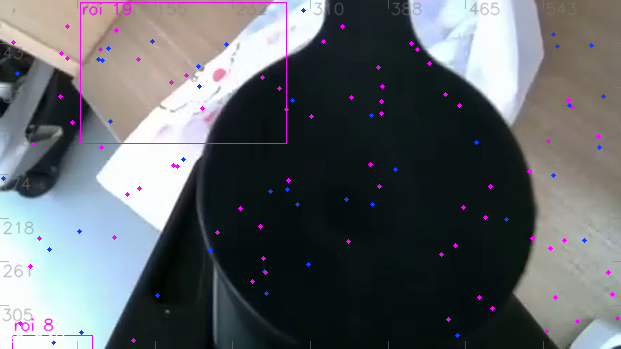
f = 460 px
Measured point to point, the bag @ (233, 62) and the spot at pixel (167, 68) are 22.4cm apart.
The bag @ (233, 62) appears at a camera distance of 35.5cm.
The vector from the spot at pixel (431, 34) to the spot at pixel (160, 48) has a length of 32.8cm.
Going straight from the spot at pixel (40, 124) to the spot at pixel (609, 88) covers 163.0cm.
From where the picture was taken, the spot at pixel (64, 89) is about 154.2cm away.
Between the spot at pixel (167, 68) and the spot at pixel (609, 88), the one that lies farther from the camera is the spot at pixel (167, 68).
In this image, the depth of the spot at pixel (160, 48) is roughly 55.4cm.
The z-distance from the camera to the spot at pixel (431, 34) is 40.2cm.
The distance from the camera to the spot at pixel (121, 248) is 148.2cm.
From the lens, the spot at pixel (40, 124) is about 150.4cm away.
